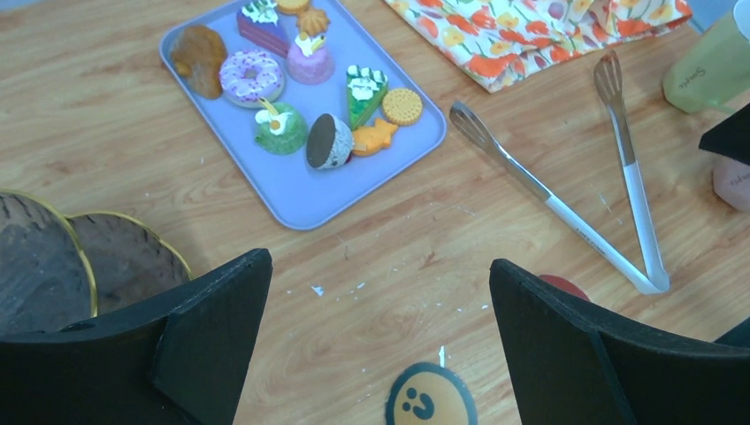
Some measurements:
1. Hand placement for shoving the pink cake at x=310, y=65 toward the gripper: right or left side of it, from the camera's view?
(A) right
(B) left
B
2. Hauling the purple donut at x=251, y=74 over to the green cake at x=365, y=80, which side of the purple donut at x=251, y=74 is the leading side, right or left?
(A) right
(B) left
A
